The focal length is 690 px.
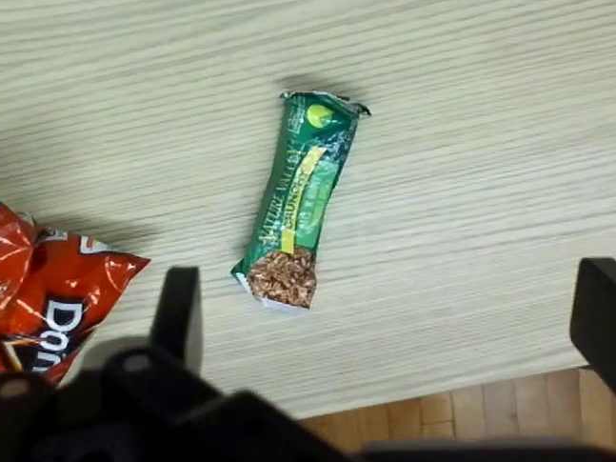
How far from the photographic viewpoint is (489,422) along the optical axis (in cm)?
142.1

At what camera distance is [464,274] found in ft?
1.49

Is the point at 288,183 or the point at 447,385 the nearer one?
the point at 288,183

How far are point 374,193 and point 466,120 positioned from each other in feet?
0.23

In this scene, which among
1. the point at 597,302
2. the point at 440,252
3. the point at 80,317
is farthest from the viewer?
the point at 440,252

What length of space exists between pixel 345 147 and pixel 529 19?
0.424ft

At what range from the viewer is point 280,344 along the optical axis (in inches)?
18.09

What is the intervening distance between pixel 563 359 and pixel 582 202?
10.8 cm

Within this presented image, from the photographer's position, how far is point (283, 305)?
433 millimetres

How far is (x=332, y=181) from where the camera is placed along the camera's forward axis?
404 mm

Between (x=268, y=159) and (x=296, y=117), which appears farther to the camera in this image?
(x=268, y=159)

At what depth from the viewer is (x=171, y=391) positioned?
0.10 m

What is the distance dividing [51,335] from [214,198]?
0.12 metres

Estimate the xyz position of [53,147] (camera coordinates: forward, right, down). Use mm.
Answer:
(408, -154, -51)

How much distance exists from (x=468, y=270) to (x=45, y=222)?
10.60 inches

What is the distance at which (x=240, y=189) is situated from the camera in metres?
0.43

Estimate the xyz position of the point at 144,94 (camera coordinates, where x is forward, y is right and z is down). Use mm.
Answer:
(403, -97, -81)

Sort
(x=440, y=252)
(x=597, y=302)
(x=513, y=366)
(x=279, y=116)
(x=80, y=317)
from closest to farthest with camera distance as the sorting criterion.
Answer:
(x=597, y=302), (x=80, y=317), (x=279, y=116), (x=440, y=252), (x=513, y=366)

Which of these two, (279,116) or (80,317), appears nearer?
(80,317)

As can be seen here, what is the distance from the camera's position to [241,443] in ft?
0.29

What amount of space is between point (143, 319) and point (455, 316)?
20.3 centimetres

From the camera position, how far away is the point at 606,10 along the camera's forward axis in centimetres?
40.8

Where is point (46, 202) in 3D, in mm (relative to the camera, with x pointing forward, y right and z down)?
(419, -162, -18)
